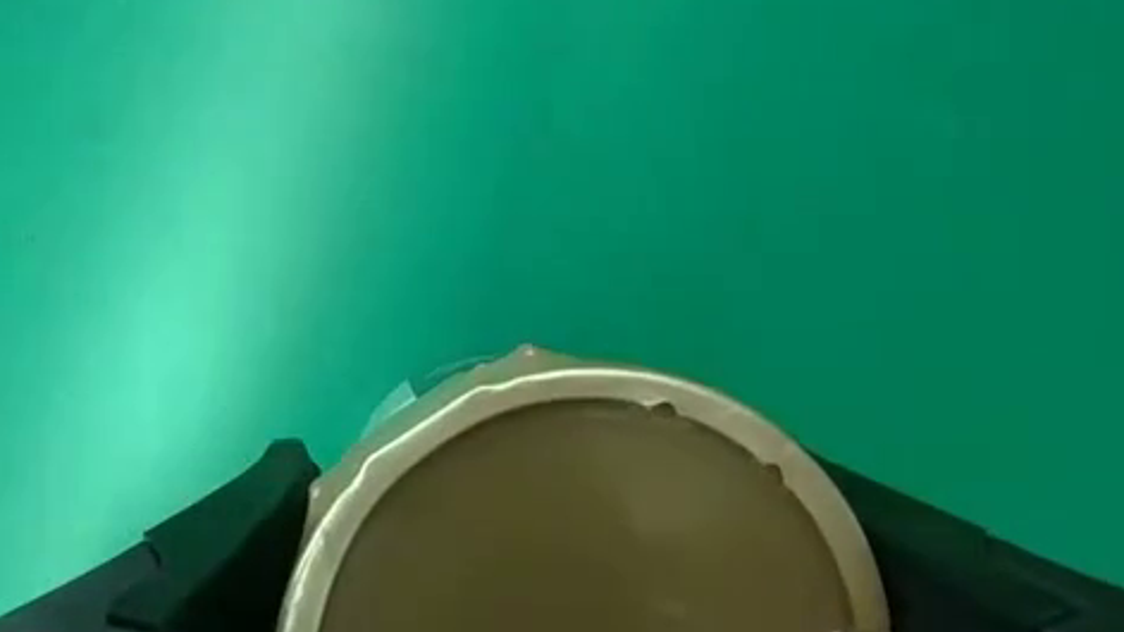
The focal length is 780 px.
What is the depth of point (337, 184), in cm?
19.3
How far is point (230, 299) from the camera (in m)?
0.18
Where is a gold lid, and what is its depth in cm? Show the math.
Pixel: (585, 597)
Opposite edges: (301, 558), (869, 558)
Apparent size = 869 - 301 = 568 px
Real size: about 5.5 cm
Depth = focal length * real size / apparent size = 780 * 5.5 / 568 = 7.6 cm
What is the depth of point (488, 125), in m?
0.20
